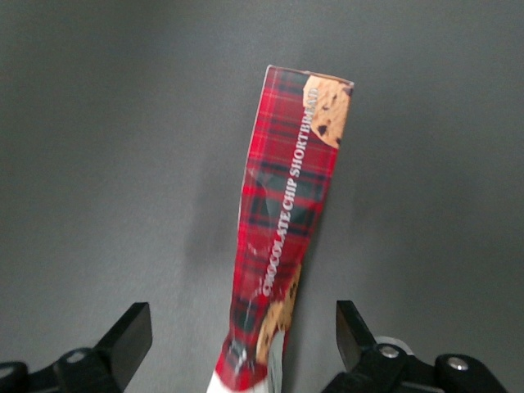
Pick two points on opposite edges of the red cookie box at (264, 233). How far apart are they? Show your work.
Real size ≈ 3.1 cm
Opposite edges: (238, 227), (309, 243)
Size in pixels = √((309 - 238)² + (243 - 227)²) = 73 px
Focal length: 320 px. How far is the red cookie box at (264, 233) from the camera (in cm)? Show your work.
Distance = focal length · real size / size in pixels = 320 · 3.1 / 73 = 13.6 cm
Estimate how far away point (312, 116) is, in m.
0.12
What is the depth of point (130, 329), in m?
0.13
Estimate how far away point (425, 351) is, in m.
0.20
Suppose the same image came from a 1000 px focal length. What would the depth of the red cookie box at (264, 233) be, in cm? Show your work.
Distance = focal length · real size / size in pixels = 1000 · 3.1 / 73 = 42.5 cm
